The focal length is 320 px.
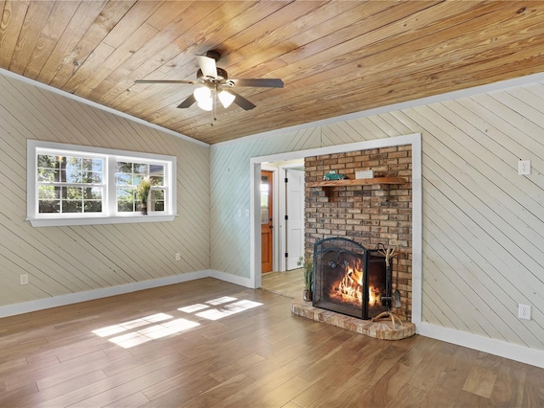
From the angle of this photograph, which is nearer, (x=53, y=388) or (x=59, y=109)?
(x=53, y=388)

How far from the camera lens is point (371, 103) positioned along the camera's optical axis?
3.60 m

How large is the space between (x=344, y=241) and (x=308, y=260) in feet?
2.21

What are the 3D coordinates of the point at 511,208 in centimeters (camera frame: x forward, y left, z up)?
(293, -217, -4)

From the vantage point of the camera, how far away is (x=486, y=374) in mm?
2622

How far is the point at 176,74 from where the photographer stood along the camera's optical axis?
328 centimetres

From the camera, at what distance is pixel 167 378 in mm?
2522

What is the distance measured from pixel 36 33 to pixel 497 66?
159 inches

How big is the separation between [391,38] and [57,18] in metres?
2.70

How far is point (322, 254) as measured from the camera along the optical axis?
4.05m

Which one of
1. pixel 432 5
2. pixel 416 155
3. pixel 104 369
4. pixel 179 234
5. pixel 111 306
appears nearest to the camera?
pixel 432 5

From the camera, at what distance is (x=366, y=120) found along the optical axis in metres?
3.84

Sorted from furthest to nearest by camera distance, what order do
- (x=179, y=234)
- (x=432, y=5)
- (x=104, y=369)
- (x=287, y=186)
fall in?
(x=287, y=186) → (x=179, y=234) → (x=104, y=369) → (x=432, y=5)

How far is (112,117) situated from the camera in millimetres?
4777

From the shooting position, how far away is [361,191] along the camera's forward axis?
3.94 metres

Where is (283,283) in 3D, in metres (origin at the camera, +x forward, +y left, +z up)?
(5.58, -0.19, -1.39)

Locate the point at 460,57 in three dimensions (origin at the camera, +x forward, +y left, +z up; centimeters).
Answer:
(257, -149, 116)

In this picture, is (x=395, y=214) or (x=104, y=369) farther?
(x=395, y=214)

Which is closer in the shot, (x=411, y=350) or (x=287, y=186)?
(x=411, y=350)

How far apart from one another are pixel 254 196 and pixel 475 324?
338cm

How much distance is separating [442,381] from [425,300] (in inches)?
39.3

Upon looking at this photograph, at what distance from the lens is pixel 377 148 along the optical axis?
3.78 meters

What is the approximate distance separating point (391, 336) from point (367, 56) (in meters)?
2.66
